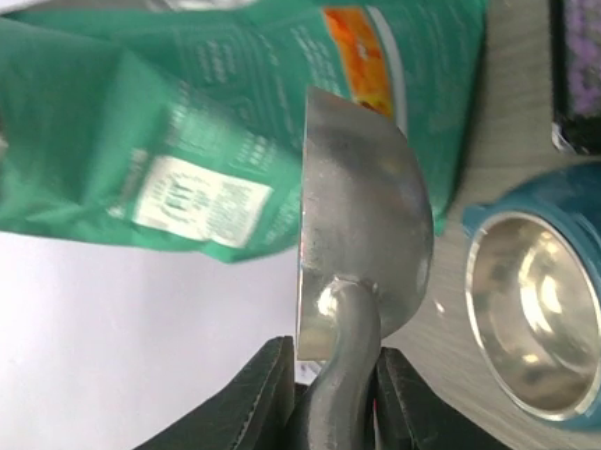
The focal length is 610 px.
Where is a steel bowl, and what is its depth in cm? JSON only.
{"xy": [534, 312], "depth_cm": 37.5}
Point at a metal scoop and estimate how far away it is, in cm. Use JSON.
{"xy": [367, 236], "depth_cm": 16.6}
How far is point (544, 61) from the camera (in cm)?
41.2
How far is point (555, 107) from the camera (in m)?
0.35
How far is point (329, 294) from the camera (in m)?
0.16
